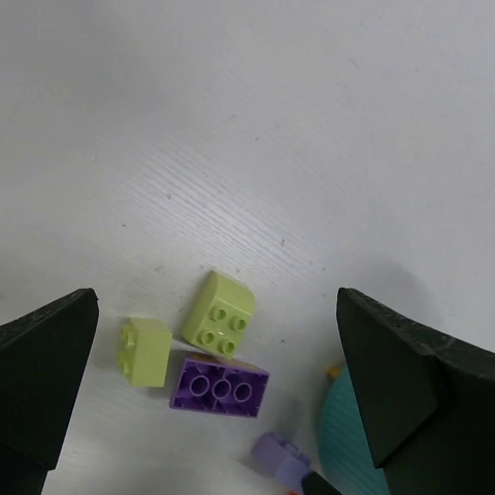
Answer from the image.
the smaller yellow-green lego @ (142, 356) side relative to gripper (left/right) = left
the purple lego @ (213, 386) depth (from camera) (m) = 0.25
